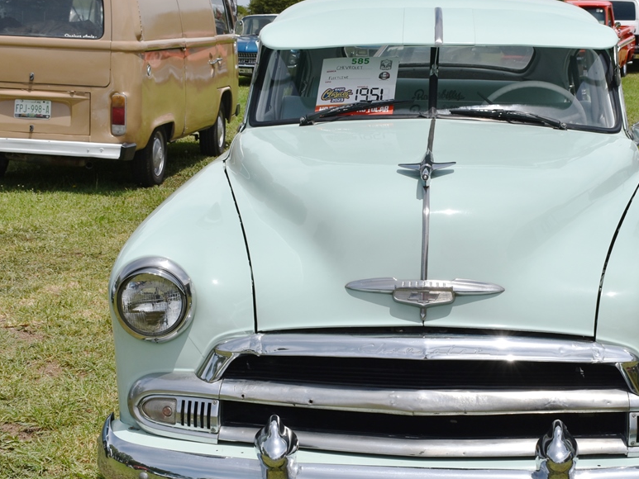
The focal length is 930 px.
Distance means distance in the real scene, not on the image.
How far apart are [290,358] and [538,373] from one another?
0.74 meters

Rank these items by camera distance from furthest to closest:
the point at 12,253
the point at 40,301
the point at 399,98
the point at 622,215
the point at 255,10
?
1. the point at 255,10
2. the point at 12,253
3. the point at 40,301
4. the point at 399,98
5. the point at 622,215

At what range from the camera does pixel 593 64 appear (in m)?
4.12

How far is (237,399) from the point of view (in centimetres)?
274

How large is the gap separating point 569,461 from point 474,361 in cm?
38

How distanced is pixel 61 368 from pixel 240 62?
56.1ft

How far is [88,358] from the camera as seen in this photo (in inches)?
196

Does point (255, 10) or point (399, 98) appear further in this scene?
point (255, 10)

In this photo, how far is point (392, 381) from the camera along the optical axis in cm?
274

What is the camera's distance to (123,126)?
8989 millimetres

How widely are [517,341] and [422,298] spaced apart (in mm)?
303

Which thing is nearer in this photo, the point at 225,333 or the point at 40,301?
the point at 225,333

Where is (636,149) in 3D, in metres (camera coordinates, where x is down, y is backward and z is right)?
(-0.38, -3.92, 1.35)

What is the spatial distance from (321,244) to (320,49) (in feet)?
4.86

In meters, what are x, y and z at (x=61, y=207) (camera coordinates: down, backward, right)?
(-0.30, -8.83, -2.40)

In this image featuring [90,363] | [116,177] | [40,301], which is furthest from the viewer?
[116,177]

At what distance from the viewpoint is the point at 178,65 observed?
10.2 metres

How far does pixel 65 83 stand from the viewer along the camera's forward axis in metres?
8.94

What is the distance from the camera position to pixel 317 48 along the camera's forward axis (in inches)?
163

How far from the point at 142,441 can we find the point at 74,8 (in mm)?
7080

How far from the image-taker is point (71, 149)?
8983mm

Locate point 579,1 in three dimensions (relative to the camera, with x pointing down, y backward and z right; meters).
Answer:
(-5.44, -21.15, 5.94)

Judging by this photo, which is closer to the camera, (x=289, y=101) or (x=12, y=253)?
(x=289, y=101)
